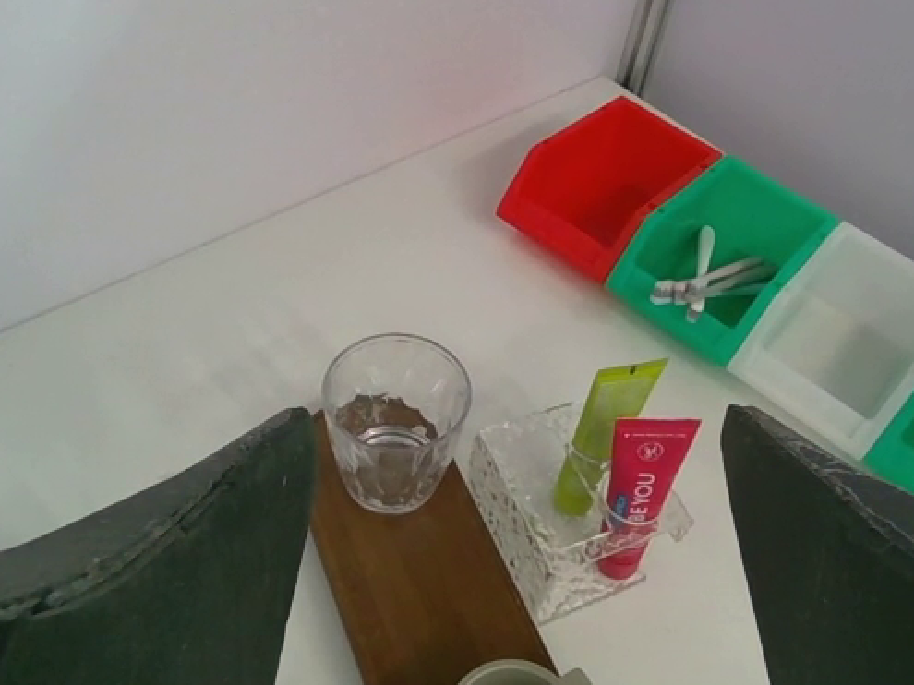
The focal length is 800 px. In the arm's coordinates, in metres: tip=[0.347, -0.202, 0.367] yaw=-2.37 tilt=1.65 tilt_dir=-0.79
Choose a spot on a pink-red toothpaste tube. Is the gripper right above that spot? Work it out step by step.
Pink-red toothpaste tube: at (652, 444)
Spot straight below the gripper: below the picture
Error right in the picture ≈ 0.103 m
Error up in the picture ≈ 0.161 m
Picture right, in the arm's axes = (cos(yaw), sin(yaw)) = (cos(-2.37), sin(-2.37)) = (-0.717, -0.697)
Picture up, in the arm's axes = (-sin(yaw), cos(yaw)) = (0.697, -0.717)
Move = error right × picture right + error up × picture up = 0.103 × (-0.717, -0.697) + 0.161 × (0.697, -0.717) = (0.038, -0.187) m
Goal = tip + move = (0.347, -0.202) + (0.038, -0.187) = (0.385, -0.389) m
Distance to move = √(0.038² + (-0.187)²) = 0.191 m
Lined up (within 0.02 m)? 0.191 ≥ 0.02, so no
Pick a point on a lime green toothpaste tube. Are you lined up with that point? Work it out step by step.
Lime green toothpaste tube: at (625, 384)
Spot straight below the gripper: below the picture
Error right in the picture ≈ 0.089 m
Error up in the picture ≈ 0.194 m
Picture right, in the arm's axes = (cos(yaw), sin(yaw)) = (cos(-2.37), sin(-2.37)) = (-0.717, -0.697)
Picture up, in the arm's axes = (-sin(yaw), cos(yaw)) = (0.697, -0.717)
Move = error right × picture right + error up × picture up = 0.089 × (-0.717, -0.697) + 0.194 × (0.697, -0.717) = (0.071, -0.201) m
Goal = tip + move = (0.347, -0.202) + (0.071, -0.201) = (0.418, -0.403) m
Distance to move = √(0.071² + (-0.201)²) = 0.213 m
Lined up (within 0.02 m)? 0.213 ≥ 0.02, so no
